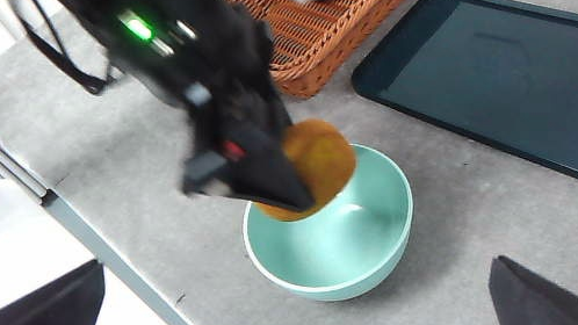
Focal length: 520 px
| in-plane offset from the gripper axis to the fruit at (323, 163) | 1.5 cm right, 4.9 cm down |
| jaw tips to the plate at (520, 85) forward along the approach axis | 33.1 cm |
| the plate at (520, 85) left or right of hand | right |
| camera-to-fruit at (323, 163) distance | 31.2 cm |
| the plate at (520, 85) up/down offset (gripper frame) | 4.0 cm down |
